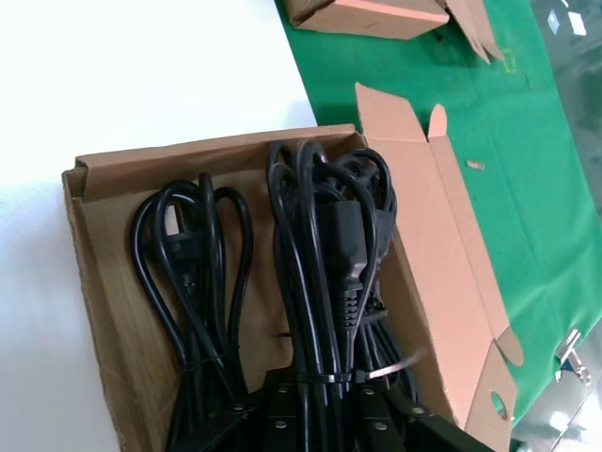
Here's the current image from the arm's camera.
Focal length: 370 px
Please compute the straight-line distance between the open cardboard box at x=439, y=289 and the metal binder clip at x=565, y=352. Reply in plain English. The open cardboard box at x=439, y=289 and the metal binder clip at x=565, y=352 are 0.336 meters apart.
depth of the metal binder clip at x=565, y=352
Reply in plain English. Seen from the camera, the metal binder clip at x=565, y=352 lies at a depth of 0.499 meters.
